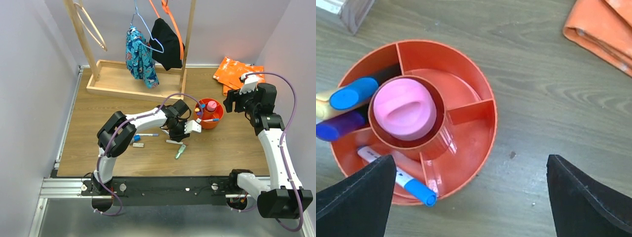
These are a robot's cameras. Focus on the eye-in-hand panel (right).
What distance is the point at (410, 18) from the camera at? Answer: 16.5 inches
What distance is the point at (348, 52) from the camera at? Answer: 16.2 inches
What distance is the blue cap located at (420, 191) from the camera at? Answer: 10.7 inches
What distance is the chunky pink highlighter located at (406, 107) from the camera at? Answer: 9.2 inches
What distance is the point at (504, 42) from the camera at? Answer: 16.3 inches
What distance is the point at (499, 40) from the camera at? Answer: 16.3 inches
